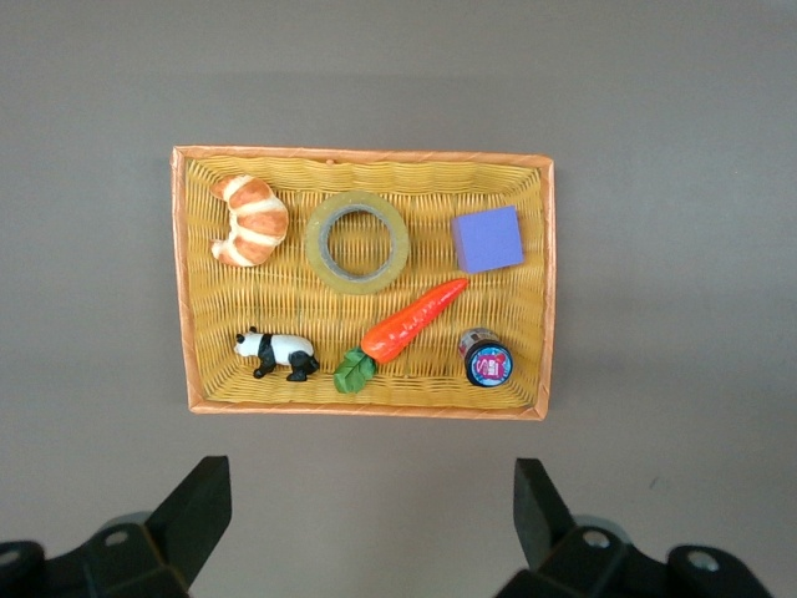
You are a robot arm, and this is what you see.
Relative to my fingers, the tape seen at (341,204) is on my left.
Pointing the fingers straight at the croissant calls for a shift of 0.14 m left and 0.13 m up.
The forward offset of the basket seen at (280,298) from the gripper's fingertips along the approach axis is 0.41 m.
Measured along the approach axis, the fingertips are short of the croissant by 0.36 m.
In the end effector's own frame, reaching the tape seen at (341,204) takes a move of 0.05 m left, 0.14 m up and 0.36 m forward.
